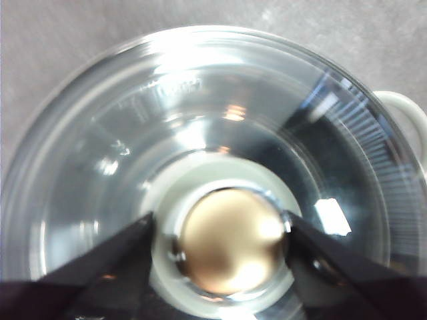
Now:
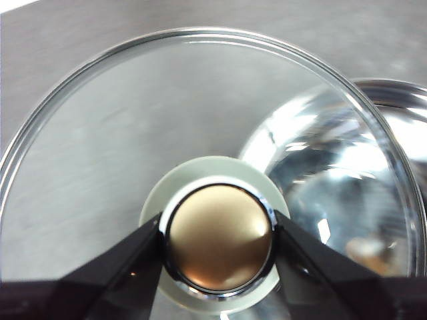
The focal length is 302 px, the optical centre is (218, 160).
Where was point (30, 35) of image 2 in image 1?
out of view
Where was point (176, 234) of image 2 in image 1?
moved
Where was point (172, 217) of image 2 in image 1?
moved
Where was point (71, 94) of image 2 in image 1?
out of view
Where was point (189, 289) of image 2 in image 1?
moved
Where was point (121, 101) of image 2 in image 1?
out of view
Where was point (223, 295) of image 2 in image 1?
moved
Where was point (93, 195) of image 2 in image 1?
out of view
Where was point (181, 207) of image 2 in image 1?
moved
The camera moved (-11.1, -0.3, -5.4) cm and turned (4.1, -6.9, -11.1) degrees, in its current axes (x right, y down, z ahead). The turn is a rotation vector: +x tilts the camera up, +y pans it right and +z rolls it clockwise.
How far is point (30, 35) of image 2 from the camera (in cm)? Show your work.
Match in image 1: out of view, so can't triangulate
Estimated depth ~ 41.4 cm
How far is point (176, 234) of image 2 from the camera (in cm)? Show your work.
Match in image 1: it moved, so can't triangulate
Estimated depth ~ 10.6 cm
